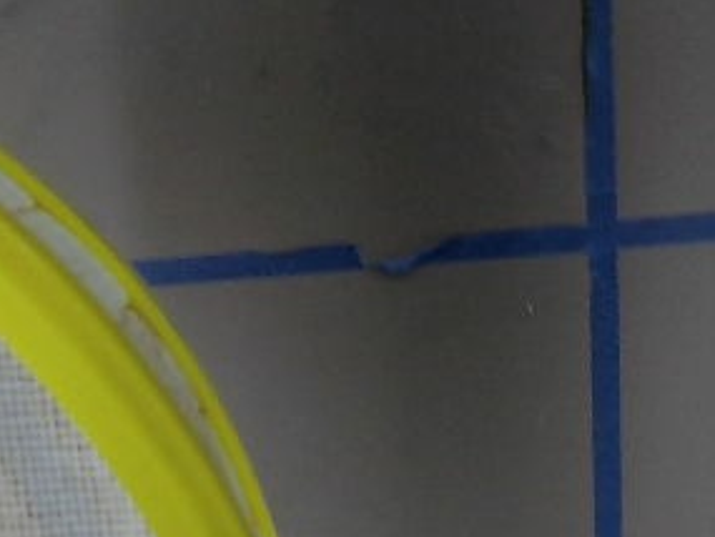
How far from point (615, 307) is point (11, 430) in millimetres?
310

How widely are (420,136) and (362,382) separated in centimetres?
8.9

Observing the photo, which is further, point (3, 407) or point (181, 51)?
point (181, 51)

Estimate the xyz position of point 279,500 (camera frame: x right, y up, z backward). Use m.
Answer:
(-0.029, -0.087, -0.433)

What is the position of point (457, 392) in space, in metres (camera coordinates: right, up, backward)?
(0.036, -0.045, -0.429)

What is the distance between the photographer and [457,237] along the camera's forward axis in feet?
1.385

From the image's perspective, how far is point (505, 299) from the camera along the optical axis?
425 mm

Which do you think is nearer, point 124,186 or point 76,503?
point 76,503

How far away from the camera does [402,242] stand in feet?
1.384

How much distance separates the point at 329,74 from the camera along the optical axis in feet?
1.357

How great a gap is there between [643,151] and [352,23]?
10.8 cm

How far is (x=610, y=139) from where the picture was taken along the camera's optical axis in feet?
1.375

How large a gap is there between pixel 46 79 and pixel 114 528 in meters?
0.292

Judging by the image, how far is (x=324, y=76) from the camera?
0.414m

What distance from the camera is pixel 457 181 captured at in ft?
1.376

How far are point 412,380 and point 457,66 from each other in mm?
110

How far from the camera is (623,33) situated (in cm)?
41.5

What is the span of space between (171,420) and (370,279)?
0.304 meters

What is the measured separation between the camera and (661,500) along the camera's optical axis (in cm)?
43.6

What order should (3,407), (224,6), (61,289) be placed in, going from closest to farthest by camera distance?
(61,289) → (3,407) → (224,6)

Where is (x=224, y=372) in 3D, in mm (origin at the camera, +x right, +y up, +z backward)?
(-48, -38, -426)

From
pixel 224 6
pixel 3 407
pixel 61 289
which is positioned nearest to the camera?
pixel 61 289

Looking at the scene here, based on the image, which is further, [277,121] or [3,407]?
[277,121]
